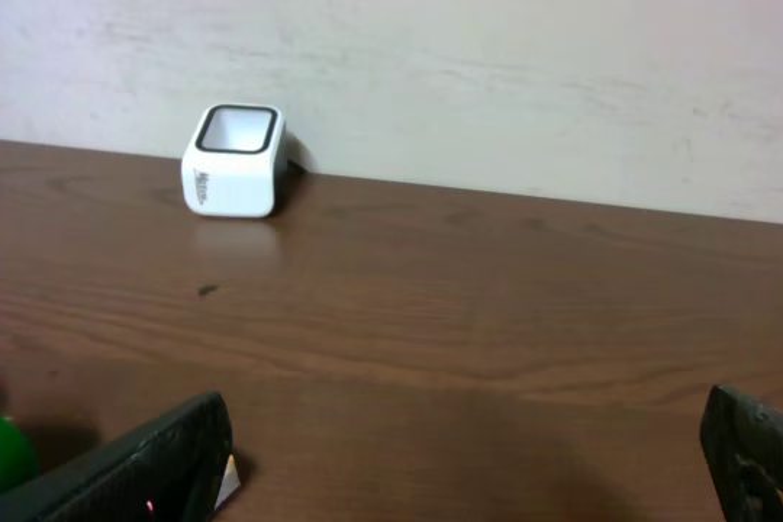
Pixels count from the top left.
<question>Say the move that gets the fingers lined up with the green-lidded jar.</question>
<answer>left by 7.8 inches, down by 4.1 inches</answer>
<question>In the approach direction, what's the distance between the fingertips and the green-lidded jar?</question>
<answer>3.1 inches</answer>
